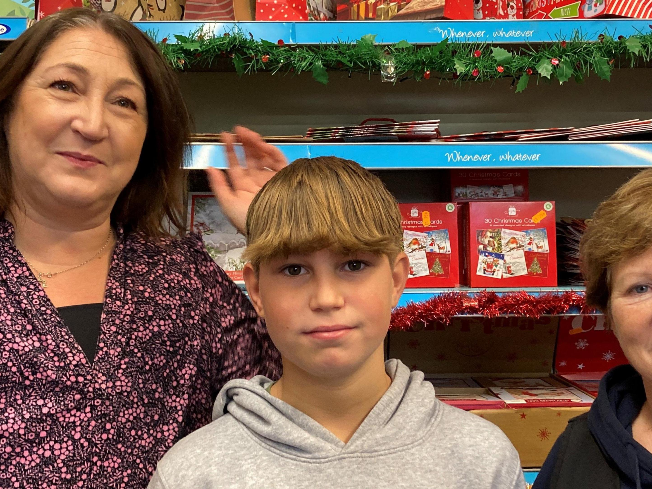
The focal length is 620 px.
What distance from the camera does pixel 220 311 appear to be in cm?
145

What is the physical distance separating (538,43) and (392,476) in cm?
169

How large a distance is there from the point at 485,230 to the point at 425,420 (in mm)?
1146

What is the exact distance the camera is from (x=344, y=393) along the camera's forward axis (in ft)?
3.48

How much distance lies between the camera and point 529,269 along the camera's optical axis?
6.77 ft

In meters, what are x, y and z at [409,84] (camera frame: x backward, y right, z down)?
(-2.67, 0.36, -0.70)

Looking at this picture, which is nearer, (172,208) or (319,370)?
(319,370)

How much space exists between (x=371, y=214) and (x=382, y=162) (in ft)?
3.20

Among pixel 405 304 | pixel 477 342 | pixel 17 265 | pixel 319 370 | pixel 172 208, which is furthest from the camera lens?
pixel 477 342

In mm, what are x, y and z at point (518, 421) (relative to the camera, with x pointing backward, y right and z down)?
(-2005, 636, 586)

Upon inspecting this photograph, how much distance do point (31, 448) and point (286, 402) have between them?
0.48m

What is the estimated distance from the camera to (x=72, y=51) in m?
1.28

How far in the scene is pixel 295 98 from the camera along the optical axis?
2678mm

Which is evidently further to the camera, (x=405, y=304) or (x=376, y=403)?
(x=405, y=304)

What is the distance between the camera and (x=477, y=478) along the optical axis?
1.00 m

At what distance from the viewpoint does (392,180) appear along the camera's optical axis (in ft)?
8.68

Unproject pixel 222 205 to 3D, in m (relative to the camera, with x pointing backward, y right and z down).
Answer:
(-1.48, -0.25, -0.09)

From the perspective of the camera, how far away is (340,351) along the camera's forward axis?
0.98m

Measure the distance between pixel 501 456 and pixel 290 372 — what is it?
390 mm

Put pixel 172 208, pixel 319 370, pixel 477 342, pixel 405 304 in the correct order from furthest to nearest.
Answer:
pixel 477 342 > pixel 405 304 > pixel 172 208 > pixel 319 370

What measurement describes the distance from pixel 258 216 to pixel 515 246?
1.25 m

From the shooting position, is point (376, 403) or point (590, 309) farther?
point (590, 309)

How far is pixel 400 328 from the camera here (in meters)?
1.94
